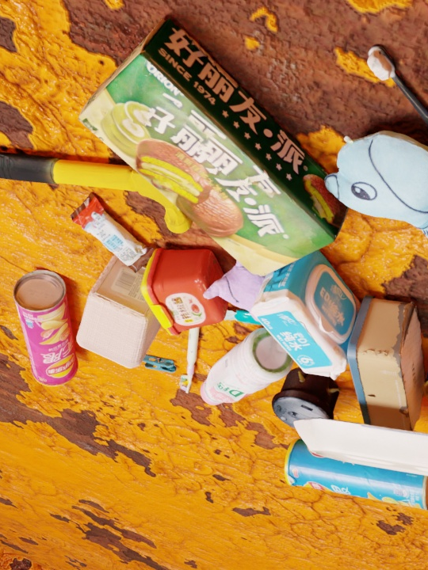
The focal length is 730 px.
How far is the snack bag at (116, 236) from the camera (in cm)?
84.9
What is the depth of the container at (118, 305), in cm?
91.3
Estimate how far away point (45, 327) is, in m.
1.015
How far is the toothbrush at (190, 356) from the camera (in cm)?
101.2
